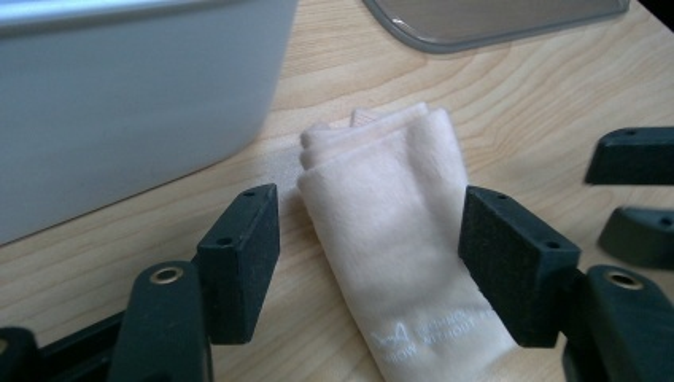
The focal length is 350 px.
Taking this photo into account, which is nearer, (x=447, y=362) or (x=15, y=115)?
(x=15, y=115)

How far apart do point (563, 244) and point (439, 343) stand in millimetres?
47

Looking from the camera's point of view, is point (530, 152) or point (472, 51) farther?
point (472, 51)

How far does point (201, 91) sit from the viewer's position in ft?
0.299

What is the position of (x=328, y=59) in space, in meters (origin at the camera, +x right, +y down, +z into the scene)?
(-0.005, -0.070, 0.184)

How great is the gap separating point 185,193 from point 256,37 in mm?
67

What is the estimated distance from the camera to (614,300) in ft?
0.184

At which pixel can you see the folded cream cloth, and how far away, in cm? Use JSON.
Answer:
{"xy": [398, 239], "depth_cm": 10.2}

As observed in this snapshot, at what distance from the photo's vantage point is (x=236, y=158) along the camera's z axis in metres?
0.141

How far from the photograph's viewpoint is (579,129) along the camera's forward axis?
8.79 inches

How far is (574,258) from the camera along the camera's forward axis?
0.065m

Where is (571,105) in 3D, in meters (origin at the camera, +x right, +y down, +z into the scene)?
(0.160, -0.059, 0.234)

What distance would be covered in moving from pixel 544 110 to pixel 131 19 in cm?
23.5

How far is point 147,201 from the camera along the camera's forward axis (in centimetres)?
12.2

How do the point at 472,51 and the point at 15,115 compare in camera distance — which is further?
the point at 472,51

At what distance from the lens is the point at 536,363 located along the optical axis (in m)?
0.138

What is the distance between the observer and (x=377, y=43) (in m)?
0.202

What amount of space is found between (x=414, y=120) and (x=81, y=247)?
11.3 centimetres
